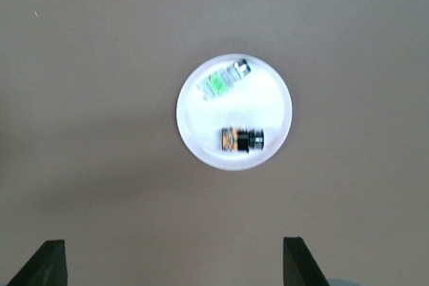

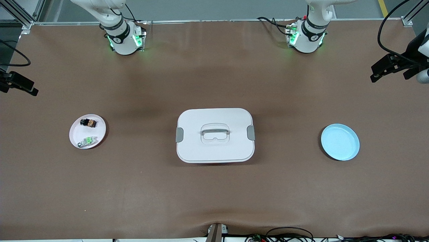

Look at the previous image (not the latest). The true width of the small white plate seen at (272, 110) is 7.3 inches.
